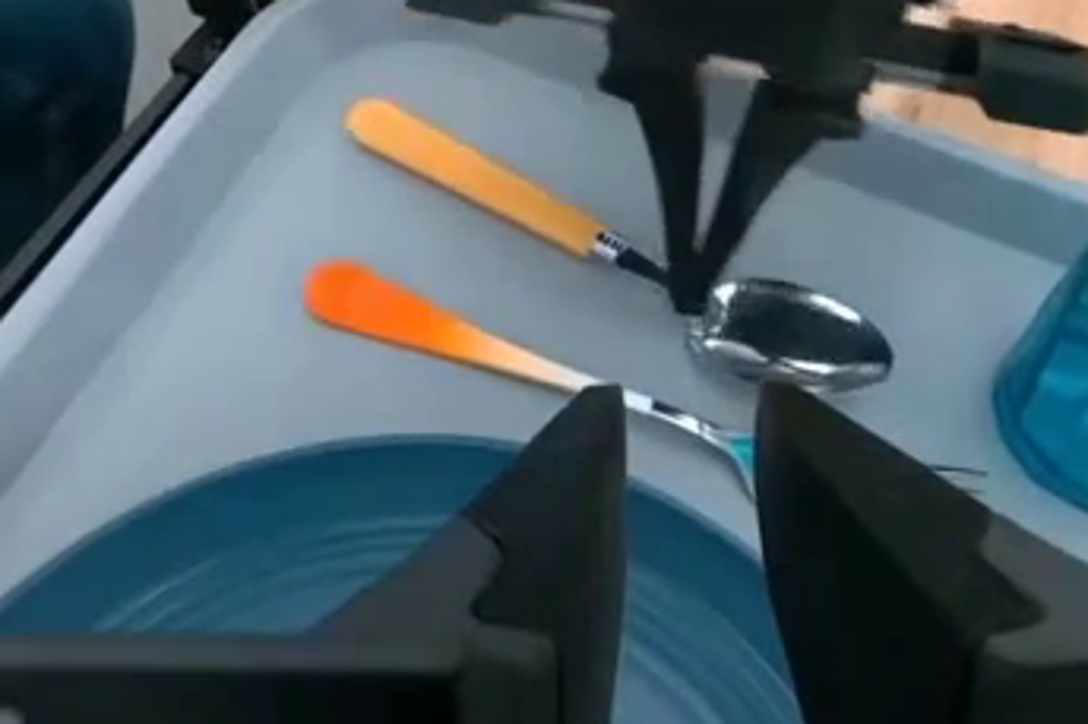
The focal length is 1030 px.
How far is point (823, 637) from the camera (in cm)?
8.4
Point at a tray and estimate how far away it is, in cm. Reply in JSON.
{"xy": [156, 371], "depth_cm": 29.4}
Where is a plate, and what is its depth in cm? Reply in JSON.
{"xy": [241, 558], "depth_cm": 25.5}
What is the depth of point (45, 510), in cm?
26.9
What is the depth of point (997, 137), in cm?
38.1
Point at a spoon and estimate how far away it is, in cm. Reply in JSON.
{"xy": [776, 333], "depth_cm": 31.4}
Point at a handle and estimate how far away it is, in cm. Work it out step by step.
Position in the image: (387, 131)
Edges: (353, 111), (596, 239)
Apparent size = √((596 − 353)² + (239 − 111)²) = 275 px
Actual size ≈ 9.5 cm
Distance = focal length × actual size ÷ apparent size = 1030 × 9.5 ÷ 275 = 35.6 cm
